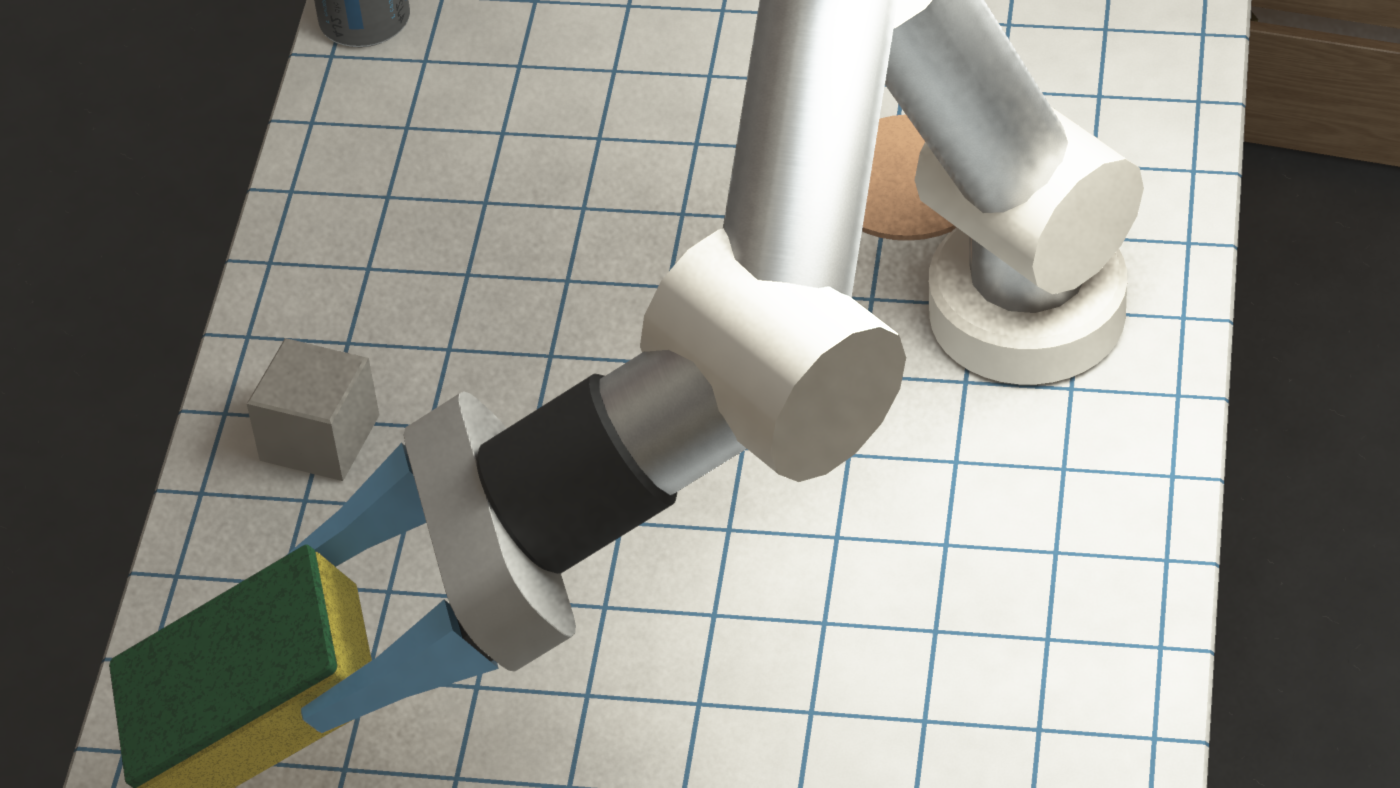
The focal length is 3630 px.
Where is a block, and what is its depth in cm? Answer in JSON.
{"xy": [313, 409], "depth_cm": 182.8}
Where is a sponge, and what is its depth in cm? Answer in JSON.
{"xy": [237, 676], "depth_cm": 160.4}
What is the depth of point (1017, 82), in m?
1.72
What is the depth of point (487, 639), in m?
1.55
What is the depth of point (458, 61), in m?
2.06
